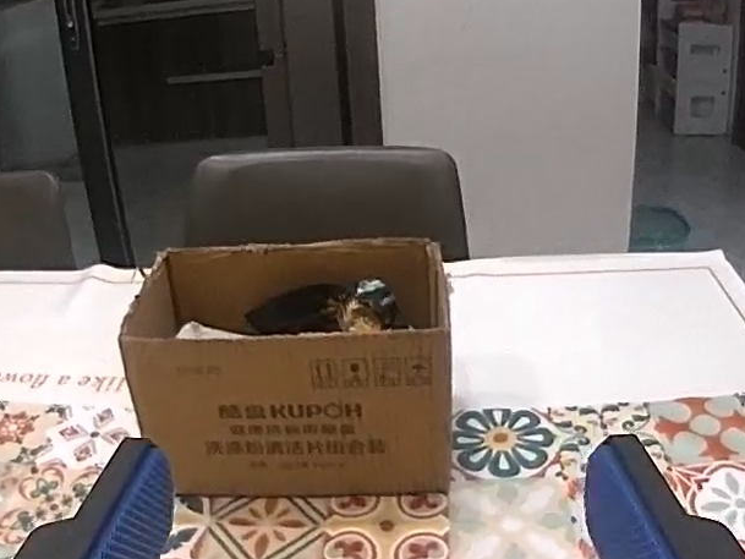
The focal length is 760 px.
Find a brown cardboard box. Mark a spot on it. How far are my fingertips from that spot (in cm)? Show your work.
Where the fingertips would meet: at (384, 456), depth ≈ 12.9 cm
Brown cardboard box: at (294, 412), depth ≈ 51.6 cm
Forward = object depth - fingertip depth = 51.6 - 12.9 = 38.7 cm
Right of the fingertips ≈ -5.9 cm
Down from the fingertips ≈ 7.8 cm
Straight-line distance = √(forward² + right² + down²) = √(38.7² + (-5.9)² + 7.8²) = 39.9 cm
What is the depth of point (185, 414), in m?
0.519
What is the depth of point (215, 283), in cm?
63.1
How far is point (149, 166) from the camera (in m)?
3.522
